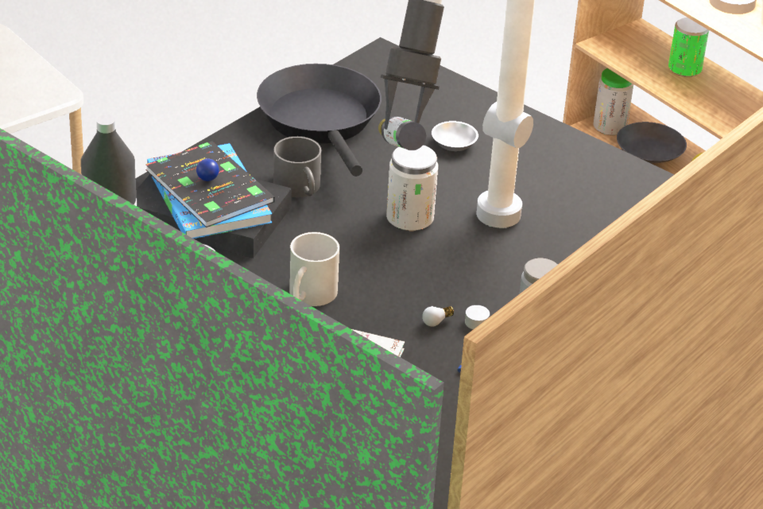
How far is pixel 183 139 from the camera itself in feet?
16.271

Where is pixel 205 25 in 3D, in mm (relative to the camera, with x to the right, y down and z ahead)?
(-513, -666, 5434)

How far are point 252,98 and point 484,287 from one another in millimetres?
2065

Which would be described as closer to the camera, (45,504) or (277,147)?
(45,504)

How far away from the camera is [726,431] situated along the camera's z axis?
131.26 inches

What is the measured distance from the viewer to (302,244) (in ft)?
10.337

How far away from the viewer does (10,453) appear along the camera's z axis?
10.355ft

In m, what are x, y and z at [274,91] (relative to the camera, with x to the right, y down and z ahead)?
(-0.208, -0.318, 3.632)

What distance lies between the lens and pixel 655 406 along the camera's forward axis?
2990 millimetres

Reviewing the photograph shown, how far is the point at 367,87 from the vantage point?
11.922 ft

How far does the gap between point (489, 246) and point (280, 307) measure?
2.922 ft

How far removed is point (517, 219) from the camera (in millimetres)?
3346

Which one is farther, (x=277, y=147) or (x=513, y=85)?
(x=277, y=147)

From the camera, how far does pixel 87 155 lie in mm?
3020

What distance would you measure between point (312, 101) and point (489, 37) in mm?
1904

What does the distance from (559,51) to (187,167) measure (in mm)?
2312

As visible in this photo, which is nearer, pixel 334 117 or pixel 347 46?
pixel 334 117

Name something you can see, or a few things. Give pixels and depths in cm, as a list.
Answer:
- mug (314, 268): 309.1 cm
- pan (320, 105): 362.8 cm
